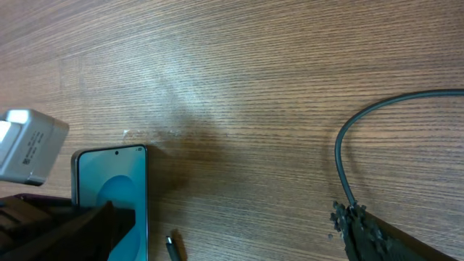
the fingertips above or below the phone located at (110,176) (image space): below
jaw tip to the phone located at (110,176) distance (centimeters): 14
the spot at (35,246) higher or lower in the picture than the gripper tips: lower
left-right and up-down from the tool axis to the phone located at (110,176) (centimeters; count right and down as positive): -10, 4
